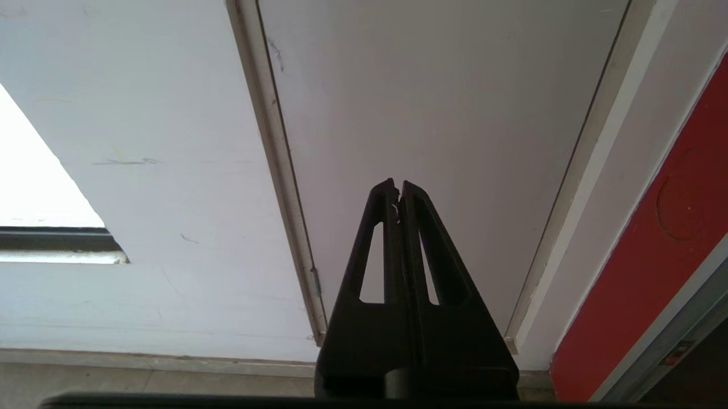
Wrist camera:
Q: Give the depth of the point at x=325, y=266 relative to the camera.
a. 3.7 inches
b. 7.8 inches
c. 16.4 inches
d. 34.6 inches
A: d. 34.6 inches
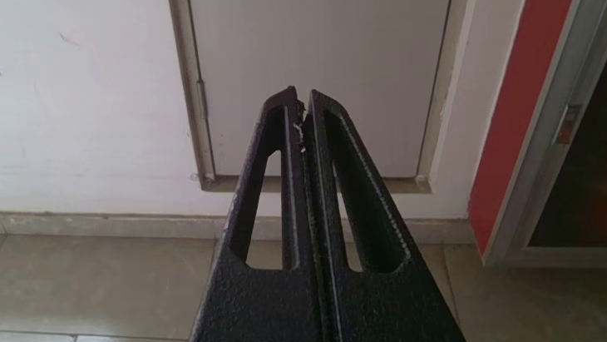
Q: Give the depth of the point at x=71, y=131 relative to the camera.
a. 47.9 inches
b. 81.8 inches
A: a. 47.9 inches
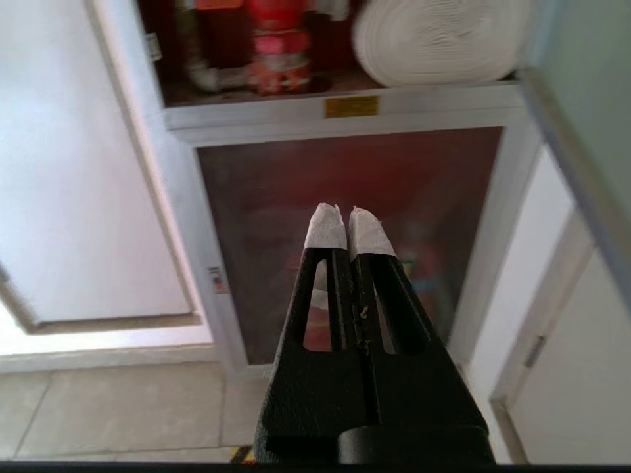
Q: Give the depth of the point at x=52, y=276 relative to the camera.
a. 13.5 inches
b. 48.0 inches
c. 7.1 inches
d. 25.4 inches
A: b. 48.0 inches
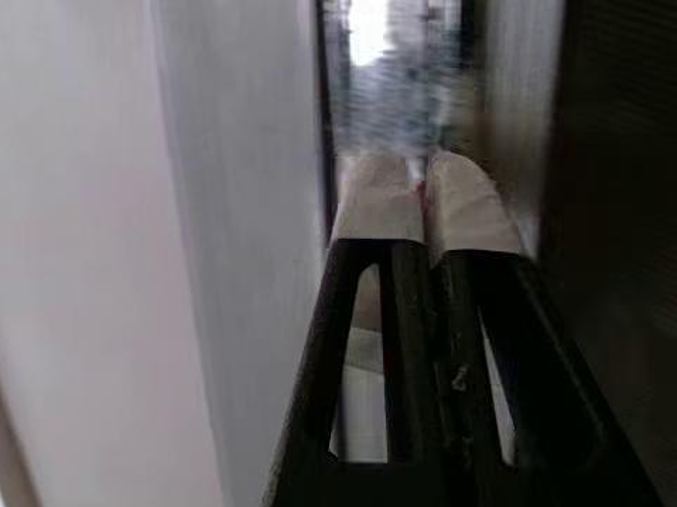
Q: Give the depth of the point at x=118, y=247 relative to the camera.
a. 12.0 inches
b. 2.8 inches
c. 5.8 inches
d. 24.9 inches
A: d. 24.9 inches
